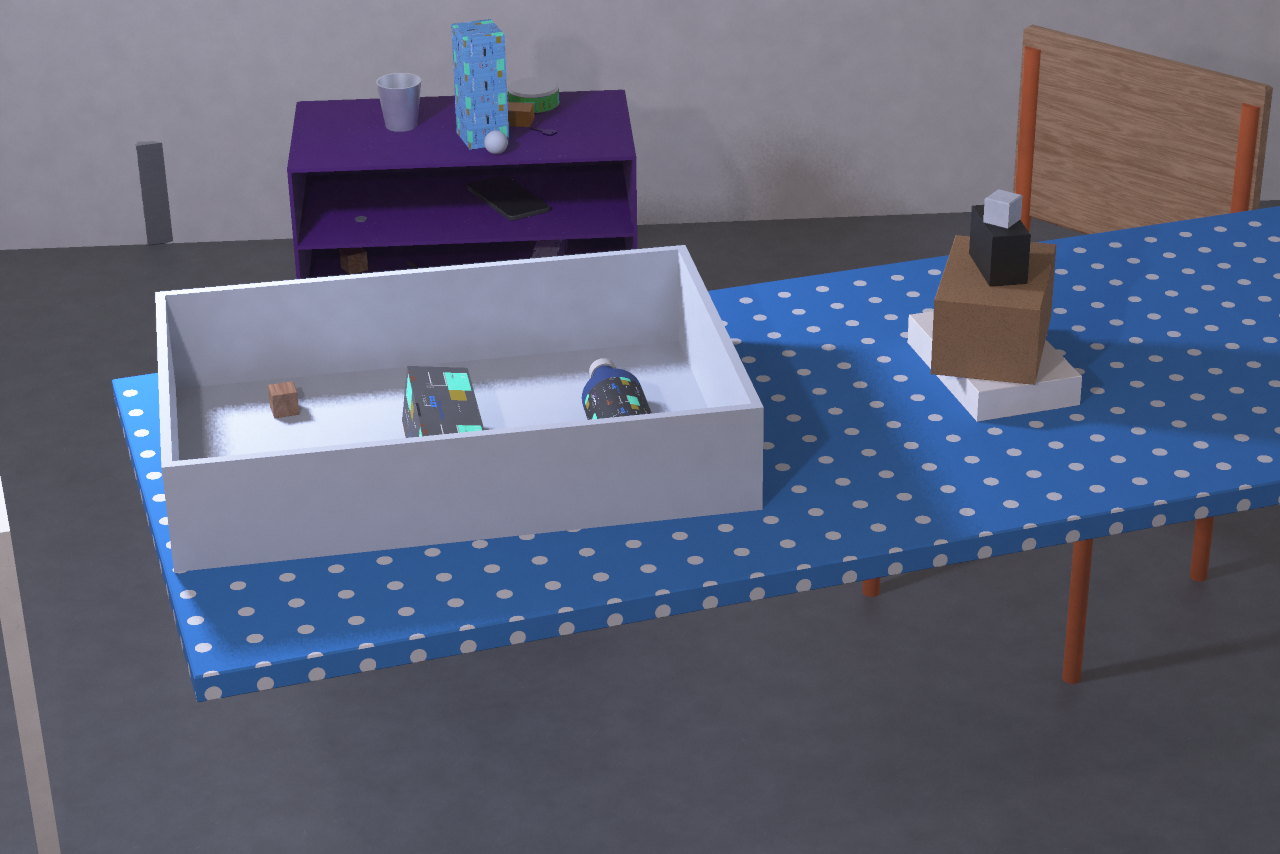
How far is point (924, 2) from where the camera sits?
16.781ft

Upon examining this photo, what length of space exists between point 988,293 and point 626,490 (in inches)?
19.01

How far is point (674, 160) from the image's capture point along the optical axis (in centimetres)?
524.6

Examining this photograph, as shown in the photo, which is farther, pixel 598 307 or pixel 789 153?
pixel 789 153

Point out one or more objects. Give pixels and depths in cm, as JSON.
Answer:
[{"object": "cube", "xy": [1002, 208], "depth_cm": 271.4}]

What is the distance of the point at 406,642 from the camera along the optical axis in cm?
237.5

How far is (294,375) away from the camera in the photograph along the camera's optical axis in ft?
9.31

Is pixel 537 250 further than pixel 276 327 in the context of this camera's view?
Yes

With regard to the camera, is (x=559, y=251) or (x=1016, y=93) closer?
(x=559, y=251)

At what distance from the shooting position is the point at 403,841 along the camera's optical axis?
137.37 inches

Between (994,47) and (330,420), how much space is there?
2.76 metres

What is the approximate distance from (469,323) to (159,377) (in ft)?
1.32

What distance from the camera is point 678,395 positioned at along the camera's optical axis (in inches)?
109.83

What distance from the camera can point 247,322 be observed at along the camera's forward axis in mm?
2796

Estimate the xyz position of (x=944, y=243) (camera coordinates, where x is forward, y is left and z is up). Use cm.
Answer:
(521.0, -63.6, 38.3)

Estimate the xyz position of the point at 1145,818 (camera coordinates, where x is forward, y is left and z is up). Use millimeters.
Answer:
(3514, -712, -551)

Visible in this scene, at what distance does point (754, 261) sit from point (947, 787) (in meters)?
1.79

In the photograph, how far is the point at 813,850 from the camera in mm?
3460
